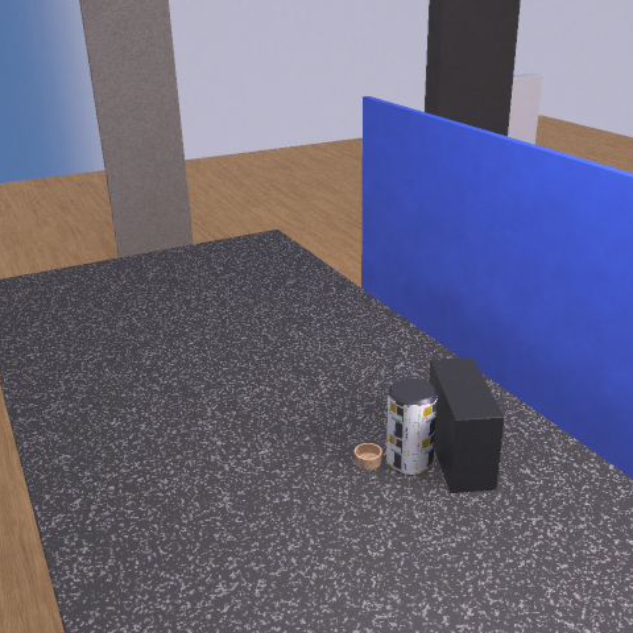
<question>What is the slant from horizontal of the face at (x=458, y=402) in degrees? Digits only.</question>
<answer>1</answer>
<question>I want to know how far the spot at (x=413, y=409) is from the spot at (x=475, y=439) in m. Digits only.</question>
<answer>0.09</answer>
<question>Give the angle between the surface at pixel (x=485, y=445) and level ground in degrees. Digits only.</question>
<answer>90</answer>
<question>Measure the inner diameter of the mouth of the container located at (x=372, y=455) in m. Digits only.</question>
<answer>0.03</answer>
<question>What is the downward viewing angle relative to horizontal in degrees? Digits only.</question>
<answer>26</answer>
